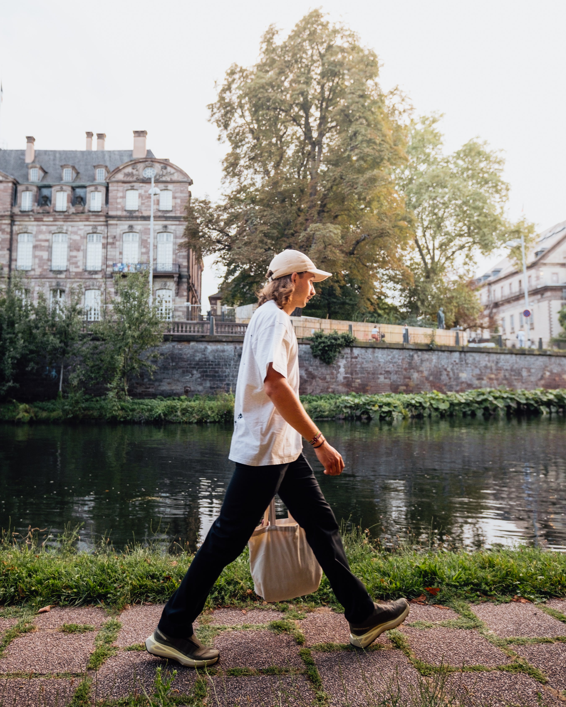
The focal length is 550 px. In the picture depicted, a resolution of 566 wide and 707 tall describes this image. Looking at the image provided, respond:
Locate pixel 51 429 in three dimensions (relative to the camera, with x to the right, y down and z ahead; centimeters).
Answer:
(-790, 260, 1889)

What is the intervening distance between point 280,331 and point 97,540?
4.68 meters

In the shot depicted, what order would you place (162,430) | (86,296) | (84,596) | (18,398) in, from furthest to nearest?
(86,296), (18,398), (162,430), (84,596)

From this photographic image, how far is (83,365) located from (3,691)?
995 inches

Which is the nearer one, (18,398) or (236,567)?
(236,567)

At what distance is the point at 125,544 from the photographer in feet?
19.7

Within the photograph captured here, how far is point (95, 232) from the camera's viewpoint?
38.4m

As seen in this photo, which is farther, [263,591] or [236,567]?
[236,567]

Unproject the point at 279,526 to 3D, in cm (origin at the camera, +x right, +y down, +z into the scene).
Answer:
(-2, 83, 266)

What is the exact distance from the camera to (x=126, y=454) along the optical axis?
520 inches

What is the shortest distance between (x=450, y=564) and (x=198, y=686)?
212cm

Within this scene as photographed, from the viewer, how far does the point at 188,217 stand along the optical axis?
30969 mm

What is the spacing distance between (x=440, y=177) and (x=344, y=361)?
15087mm

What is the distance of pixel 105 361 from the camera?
76.5 feet

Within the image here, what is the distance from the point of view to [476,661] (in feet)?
7.86

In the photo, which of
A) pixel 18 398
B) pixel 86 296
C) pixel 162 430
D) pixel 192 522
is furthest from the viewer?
pixel 86 296

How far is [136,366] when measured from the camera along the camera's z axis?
23.7 metres

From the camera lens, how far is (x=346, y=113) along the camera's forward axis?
92.9 ft

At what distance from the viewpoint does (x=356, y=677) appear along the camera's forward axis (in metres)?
2.29

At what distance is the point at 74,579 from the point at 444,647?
2.21 metres

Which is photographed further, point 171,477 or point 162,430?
point 162,430

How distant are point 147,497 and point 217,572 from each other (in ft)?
20.6

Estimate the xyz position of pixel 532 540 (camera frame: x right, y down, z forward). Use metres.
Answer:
(2.75, 2.06, 6.11)
